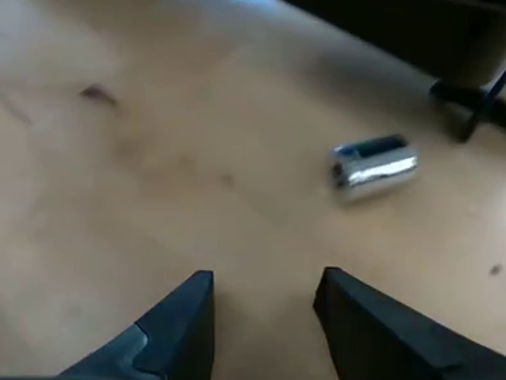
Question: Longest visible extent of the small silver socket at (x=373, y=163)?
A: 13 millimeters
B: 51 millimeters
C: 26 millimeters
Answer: C

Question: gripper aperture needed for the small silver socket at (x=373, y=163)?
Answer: 16 millimeters

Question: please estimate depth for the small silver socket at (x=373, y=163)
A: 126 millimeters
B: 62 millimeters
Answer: A

